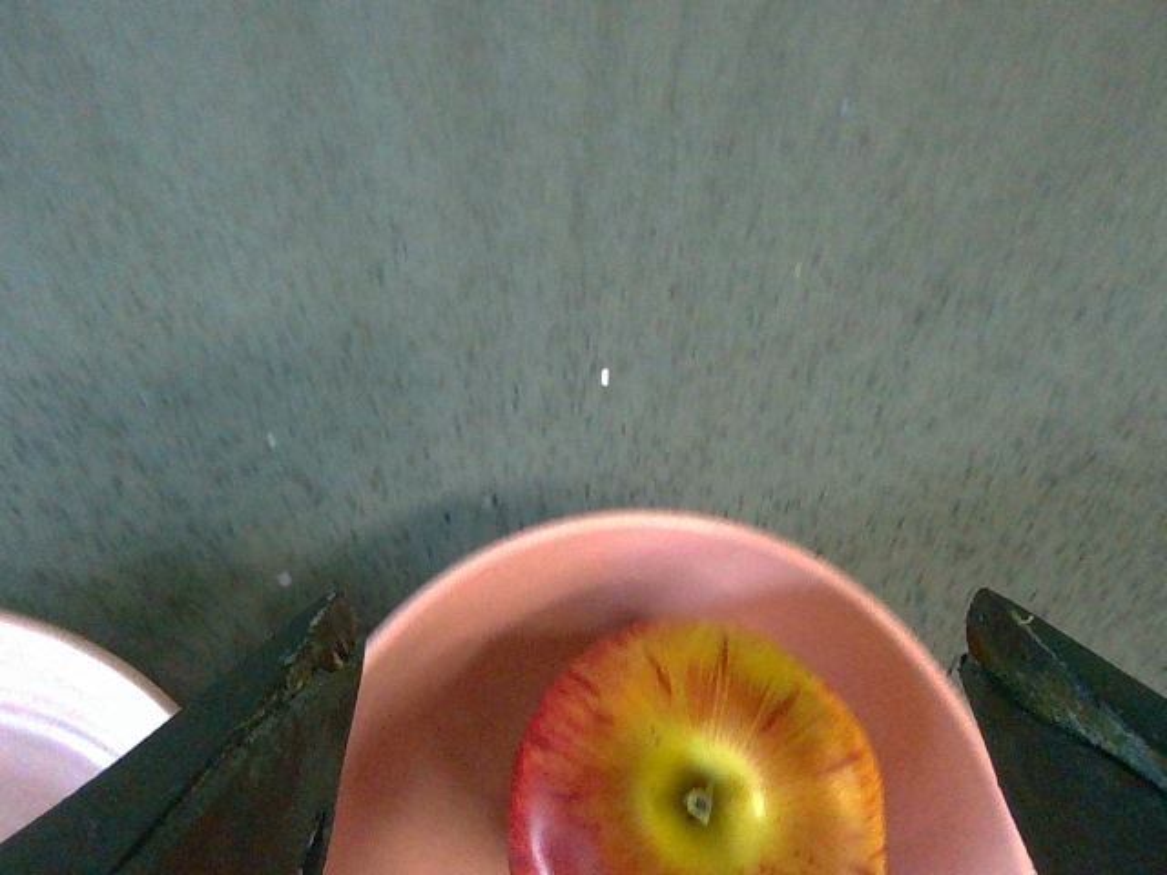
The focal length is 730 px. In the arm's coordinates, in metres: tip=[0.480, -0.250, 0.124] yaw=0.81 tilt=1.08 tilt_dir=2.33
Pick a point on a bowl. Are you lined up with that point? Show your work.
Bowl: pixel (458, 657)
Spot straight below the gripper: (608, 668)
Error right in the picture ≈ -0.028 m
Error up in the picture ≈ 0.008 m
Picture right, in the arm's axes = (cos(yaw), sin(yaw)) = (cos(0.81), sin(0.81)) = (0.689, 0.724)
Picture up, in the arm's axes = (-sin(yaw), cos(yaw)) = (-0.724, 0.689)
Move = error right × picture right + error up × picture up = -0.028 × (0.689, 0.724) + 0.008 × (-0.724, 0.689) = (-0.025, -0.015) m
Target = tip + move = (0.480, -0.250) + (-0.025, -0.015) = (0.455, -0.265) m
Distance to move = √((-0.025)² + (-0.015)²) = 0.029 m
Lined up (within 0.02 m)? 0.029 ≥ 0.02, so no
